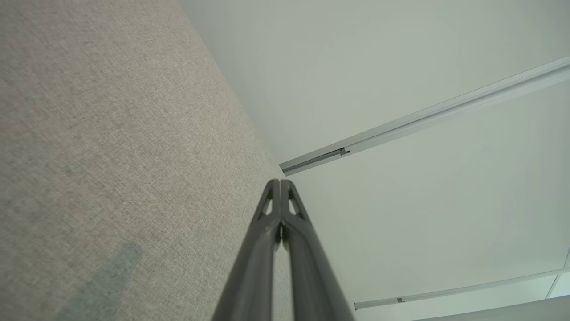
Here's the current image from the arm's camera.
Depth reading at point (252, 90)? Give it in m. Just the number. 0.657
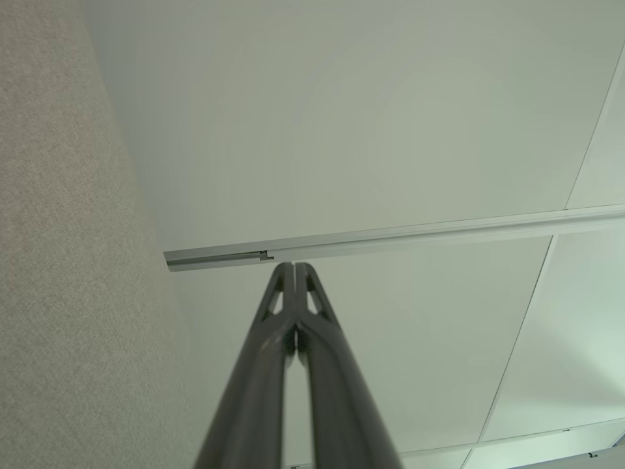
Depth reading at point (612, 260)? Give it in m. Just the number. 0.896
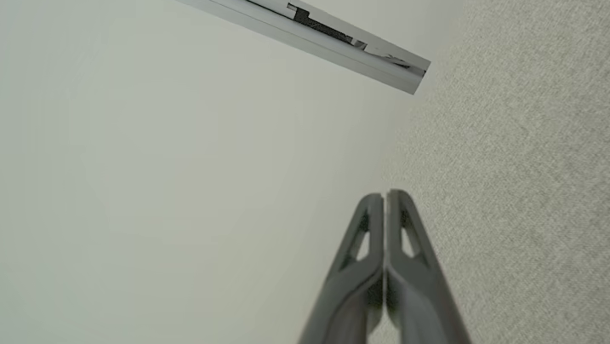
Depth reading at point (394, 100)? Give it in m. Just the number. 0.728
